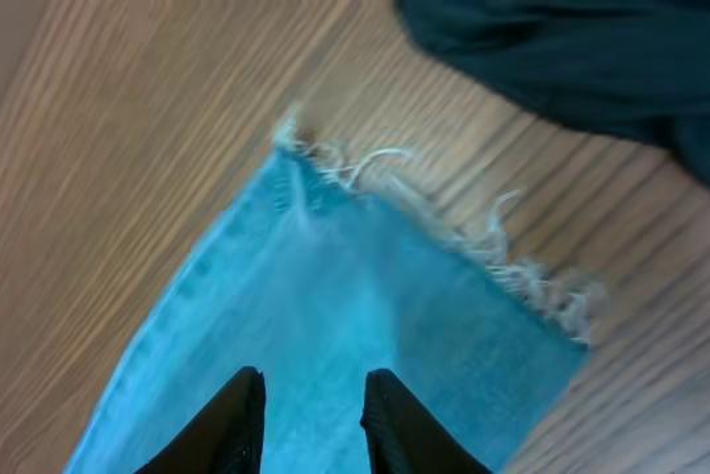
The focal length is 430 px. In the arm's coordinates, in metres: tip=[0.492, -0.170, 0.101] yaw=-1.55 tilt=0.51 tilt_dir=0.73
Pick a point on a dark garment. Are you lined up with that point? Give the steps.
Dark garment: pixel (580, 66)
Where the gripper would land: (392, 301)
Gap right in the picture ≈ 0.068 m
Gap up in the picture ≈ 0.093 m
Picture right, in the arm's axes = (cos(yaw), sin(yaw)) = (cos(-1.55), sin(-1.55)) = (0.021, -1.000)
Picture up, in the arm's axes = (-sin(yaw), cos(yaw)) = (1.000, 0.021)
Move = gap right × picture right + gap up × picture up = 0.068 × (0.021, -1.000) + 0.093 × (1.000, 0.021) = (0.094, -0.066) m
Goal = tip + move = (0.492, -0.170) + (0.094, -0.066) = (0.586, -0.236) m
Length of the move = √(0.094² + (-0.066)²) = 0.115 m
Lined up (within 0.02 m)? 0.115 ≥ 0.02, so no
